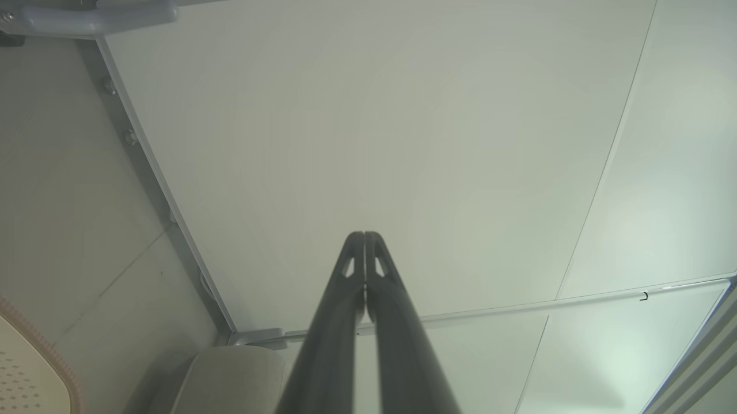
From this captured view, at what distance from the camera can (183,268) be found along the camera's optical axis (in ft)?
2.636

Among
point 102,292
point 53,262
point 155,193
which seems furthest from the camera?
point 155,193

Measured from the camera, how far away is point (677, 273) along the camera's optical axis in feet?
2.740

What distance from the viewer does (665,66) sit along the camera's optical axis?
54.2cm

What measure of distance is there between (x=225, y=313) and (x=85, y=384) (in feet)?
1.496

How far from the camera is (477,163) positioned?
25.83 inches

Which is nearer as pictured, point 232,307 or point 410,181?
point 410,181

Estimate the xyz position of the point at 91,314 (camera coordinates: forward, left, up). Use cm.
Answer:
(50.5, 51.6, -21.6)

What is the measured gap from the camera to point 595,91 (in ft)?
1.872

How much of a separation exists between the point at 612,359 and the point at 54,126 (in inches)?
71.11

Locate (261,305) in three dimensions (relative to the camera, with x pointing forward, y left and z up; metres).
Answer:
(0.912, 0.340, -0.342)

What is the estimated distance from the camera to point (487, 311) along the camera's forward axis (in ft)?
3.007

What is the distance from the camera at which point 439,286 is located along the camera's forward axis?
870 millimetres

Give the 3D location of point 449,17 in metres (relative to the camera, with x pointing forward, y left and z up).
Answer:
(0.508, -0.152, 0.336)

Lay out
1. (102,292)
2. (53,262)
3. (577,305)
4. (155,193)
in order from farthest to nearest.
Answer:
(577,305) > (155,193) > (102,292) > (53,262)

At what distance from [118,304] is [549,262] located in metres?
1.079

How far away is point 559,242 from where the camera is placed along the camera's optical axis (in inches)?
30.47

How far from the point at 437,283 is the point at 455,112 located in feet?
1.705

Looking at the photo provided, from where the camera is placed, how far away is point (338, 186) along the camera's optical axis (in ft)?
2.271

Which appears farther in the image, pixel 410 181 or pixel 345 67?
pixel 410 181

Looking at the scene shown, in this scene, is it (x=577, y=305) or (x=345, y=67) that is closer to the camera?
(x=345, y=67)

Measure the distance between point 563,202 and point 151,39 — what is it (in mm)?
988

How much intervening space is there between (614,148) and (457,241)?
16.83 inches
